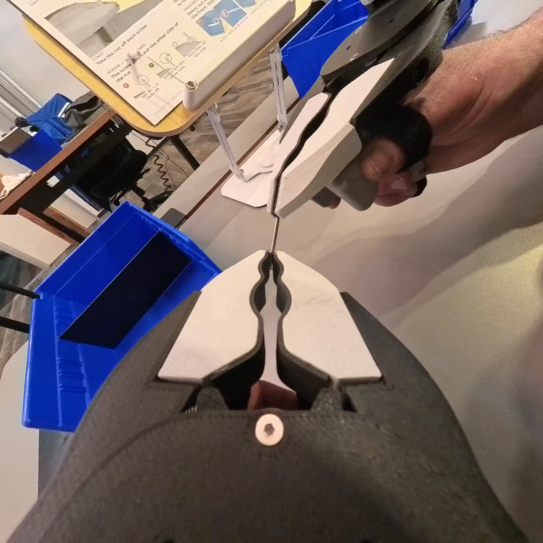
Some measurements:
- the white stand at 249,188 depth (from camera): 433 mm
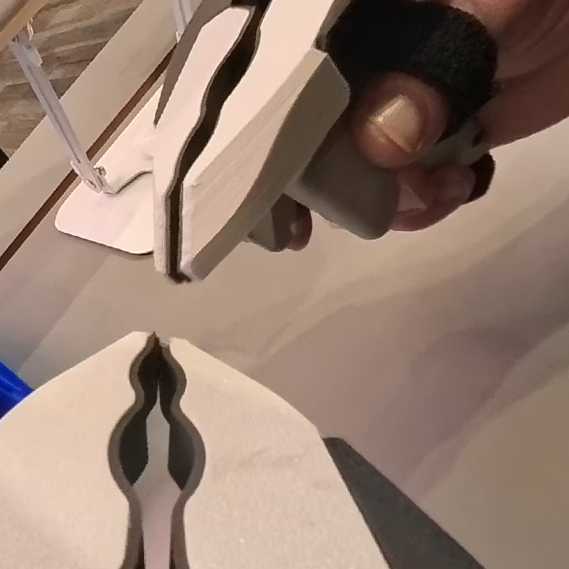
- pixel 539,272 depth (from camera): 272 mm
